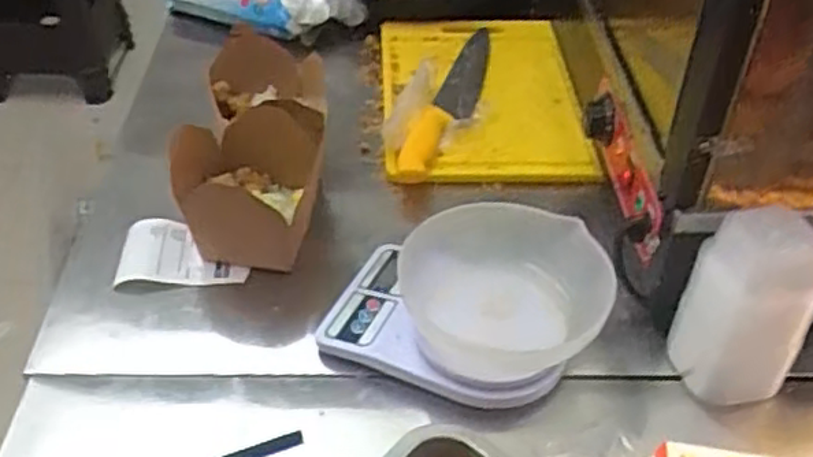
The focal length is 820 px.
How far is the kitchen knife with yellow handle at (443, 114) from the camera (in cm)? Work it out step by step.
Endpoints: (490, 44), (398, 173)
True span: about 18.6 cm
Span in the image = sqrt((490 - 398)^2 + (173 - 44)^2) = 158 px
Distance from the camera = focal length * true span / span in the image = 820 * 18.6 / 158 = 96.5 cm
